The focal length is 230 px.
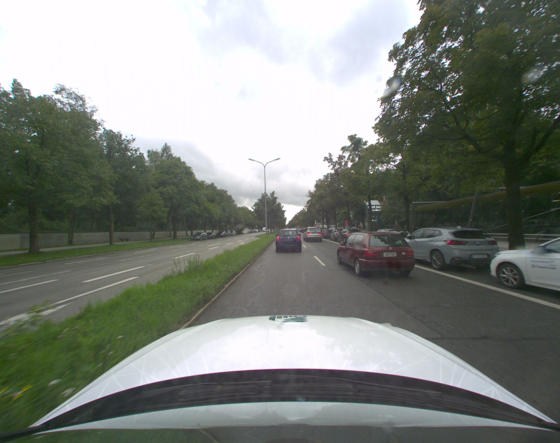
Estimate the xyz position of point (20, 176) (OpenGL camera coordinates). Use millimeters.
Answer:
(-18764, 3189, -17410)

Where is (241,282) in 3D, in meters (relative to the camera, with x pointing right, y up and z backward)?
(-1.11, -1.74, -6.78)

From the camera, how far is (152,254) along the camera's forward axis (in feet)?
55.2

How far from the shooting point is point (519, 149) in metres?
8.79

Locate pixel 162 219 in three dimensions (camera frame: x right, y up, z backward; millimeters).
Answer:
(-16943, 230, -34180)

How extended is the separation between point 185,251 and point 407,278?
52.5 feet

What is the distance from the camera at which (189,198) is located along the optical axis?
145 feet

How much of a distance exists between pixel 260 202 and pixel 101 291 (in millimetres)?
47808

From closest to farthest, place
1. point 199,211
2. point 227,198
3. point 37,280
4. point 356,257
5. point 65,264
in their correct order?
point 356,257, point 37,280, point 65,264, point 199,211, point 227,198

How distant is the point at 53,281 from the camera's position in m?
7.96

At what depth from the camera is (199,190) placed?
44928 millimetres

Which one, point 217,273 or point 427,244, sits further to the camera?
point 427,244

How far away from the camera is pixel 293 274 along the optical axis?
753 centimetres

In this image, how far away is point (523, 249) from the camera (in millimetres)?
5433

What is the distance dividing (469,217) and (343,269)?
17474mm

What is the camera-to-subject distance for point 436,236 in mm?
8428

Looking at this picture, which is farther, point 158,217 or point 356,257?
point 158,217

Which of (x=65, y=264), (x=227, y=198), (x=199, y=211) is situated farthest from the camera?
(x=227, y=198)

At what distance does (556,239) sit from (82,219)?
49228mm

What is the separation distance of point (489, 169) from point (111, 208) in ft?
161

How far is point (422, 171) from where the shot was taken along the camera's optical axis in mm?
16411

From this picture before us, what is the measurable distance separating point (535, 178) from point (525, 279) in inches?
974

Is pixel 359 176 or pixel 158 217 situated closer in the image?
pixel 359 176
